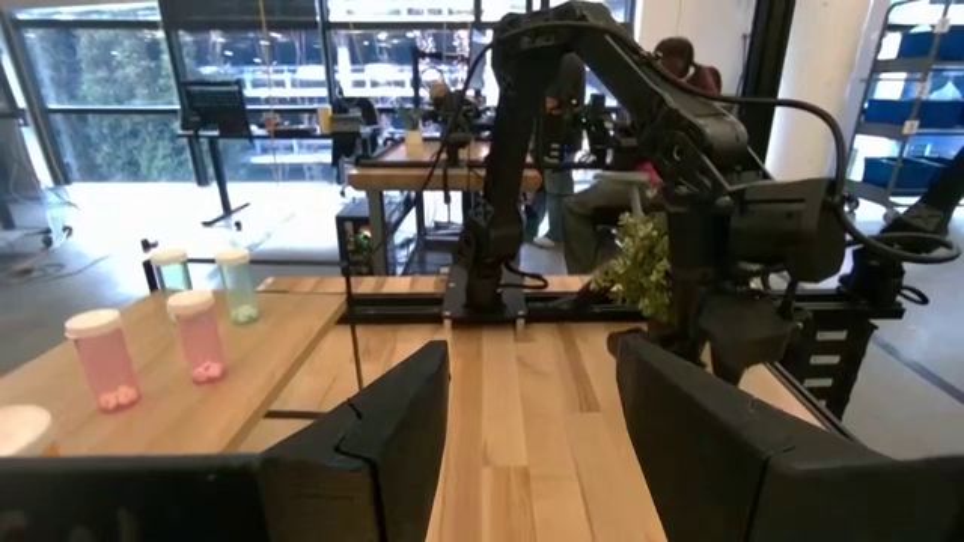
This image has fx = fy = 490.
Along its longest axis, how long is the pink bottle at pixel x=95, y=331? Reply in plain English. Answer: Roughly 2.6 inches.
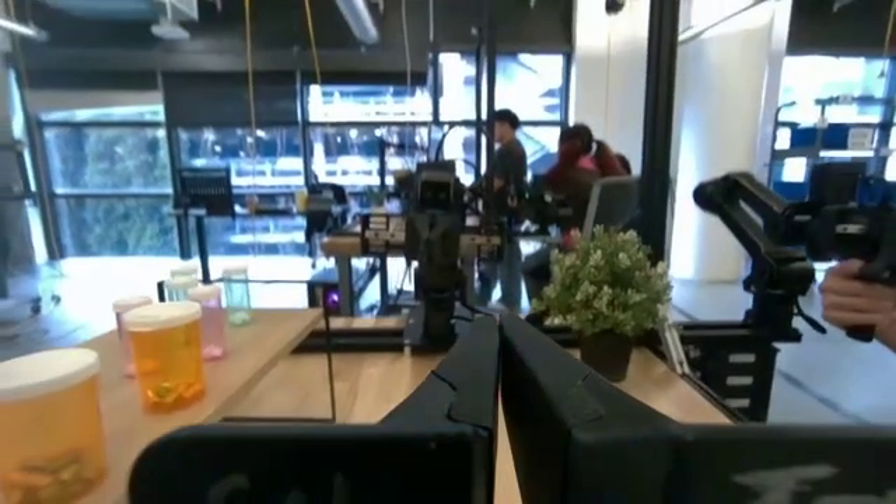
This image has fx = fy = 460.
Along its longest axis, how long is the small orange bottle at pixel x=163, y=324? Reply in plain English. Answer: Roughly 2.8 inches.
